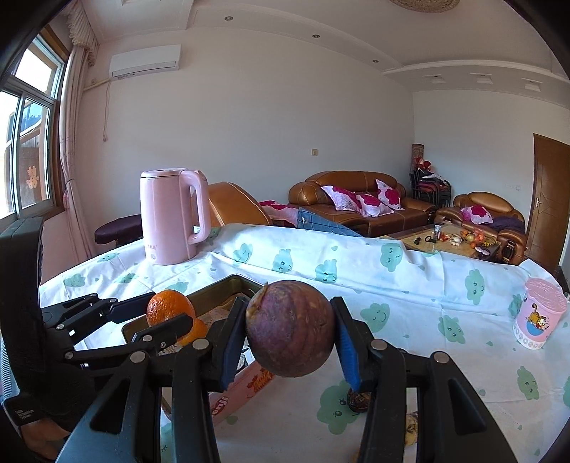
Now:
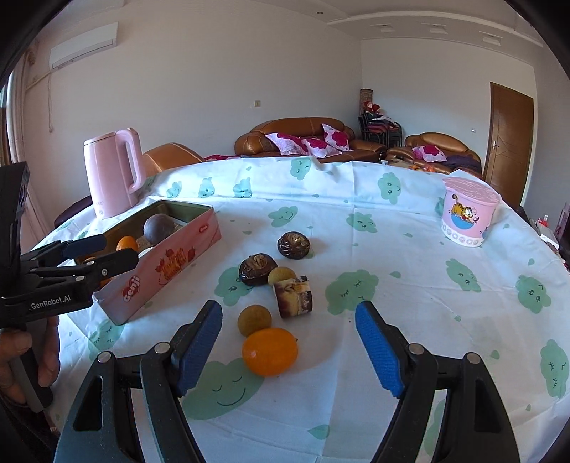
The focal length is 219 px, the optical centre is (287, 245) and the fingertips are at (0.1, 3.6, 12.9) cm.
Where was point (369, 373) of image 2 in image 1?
out of view
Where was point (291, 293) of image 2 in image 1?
[412, 433]
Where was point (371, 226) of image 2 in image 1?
[460, 334]
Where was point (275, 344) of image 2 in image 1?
out of view
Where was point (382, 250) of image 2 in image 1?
[471, 365]
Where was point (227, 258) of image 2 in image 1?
[326, 372]
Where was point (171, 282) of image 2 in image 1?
[260, 393]
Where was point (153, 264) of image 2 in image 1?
[245, 382]
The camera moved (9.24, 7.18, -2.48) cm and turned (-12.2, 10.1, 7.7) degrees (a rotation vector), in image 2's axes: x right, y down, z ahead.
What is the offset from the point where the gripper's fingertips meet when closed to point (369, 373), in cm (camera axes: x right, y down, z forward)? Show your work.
Match in image 1: out of view, so can't triangulate
Estimated depth ≈ 13.4 cm
Right of the camera ≈ 6.1 cm
Down from the camera ≈ 9.5 cm
Offset = (right, down, depth) - fingertips = (6.1, 9.5, 13.4) - (0.1, 3.6, 12.9) = (6.0, 5.9, 0.5) cm
If I closed now, would that point be between the fingertips? no
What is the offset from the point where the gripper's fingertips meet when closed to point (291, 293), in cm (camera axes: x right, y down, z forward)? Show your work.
Match in image 1: (412, 433)
Lens distortion: too large to triangulate
Estimated depth ≈ 17.3 cm
Right of the camera = (x - centre x) × depth / focal length = (291 - 287) × 17.3 / 219 = 0.3 cm
Down from the camera = (y - centre y) × depth / focal length = (293 - 245) × 17.3 / 219 = 3.8 cm
Offset = (right, down, depth) - fingertips = (0.3, 3.8, 17.3) - (0.1, 3.6, 12.9) = (0.2, 0.2, 4.4) cm
If I closed now, would that point be between the fingertips? no
